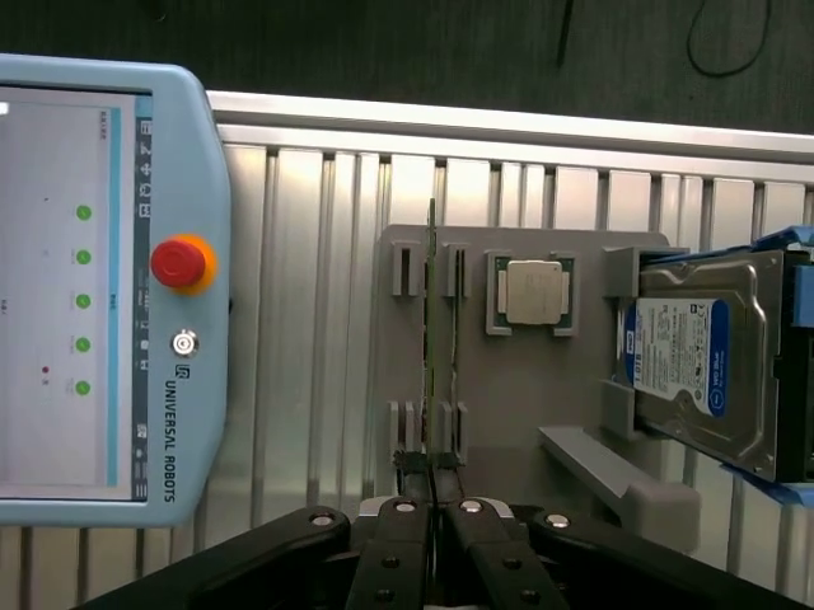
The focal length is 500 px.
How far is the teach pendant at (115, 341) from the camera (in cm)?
31.6
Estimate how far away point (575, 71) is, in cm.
122.3
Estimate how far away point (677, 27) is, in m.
1.246
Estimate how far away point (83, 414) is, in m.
0.320
